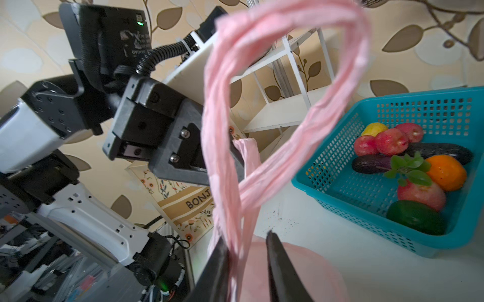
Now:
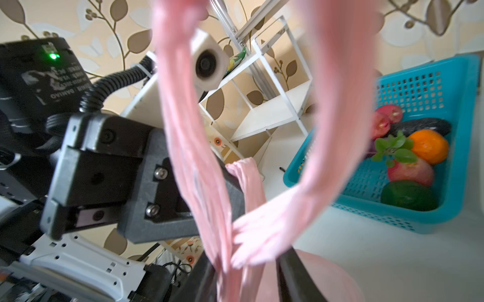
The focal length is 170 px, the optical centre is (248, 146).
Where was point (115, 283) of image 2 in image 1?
[122, 243]
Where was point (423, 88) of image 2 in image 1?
[450, 113]
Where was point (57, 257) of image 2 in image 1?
[73, 211]
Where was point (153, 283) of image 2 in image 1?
[155, 249]
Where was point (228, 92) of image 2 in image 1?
[247, 83]
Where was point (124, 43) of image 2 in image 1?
[154, 17]
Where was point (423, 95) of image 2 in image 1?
[449, 120]
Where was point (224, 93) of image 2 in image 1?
[242, 84]
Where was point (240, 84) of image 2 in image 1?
[260, 77]
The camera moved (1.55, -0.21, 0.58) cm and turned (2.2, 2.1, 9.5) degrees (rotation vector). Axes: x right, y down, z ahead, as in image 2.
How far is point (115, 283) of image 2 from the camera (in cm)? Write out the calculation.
Match in image 1: (122, 243)
Lens distortion: small, but non-square pixels can throw off triangulation
Depth ≈ 33.6 cm
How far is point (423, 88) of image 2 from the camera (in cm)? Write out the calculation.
Match in image 1: (450, 113)
Lens distortion: small
Without the rotation = (450, 113) rotated by (-2.2, -2.1, -9.5) degrees = (427, 90)
Disparity in x = 427 − 423 = 4 px, too small to triangulate
Depth ≈ 38.2 cm
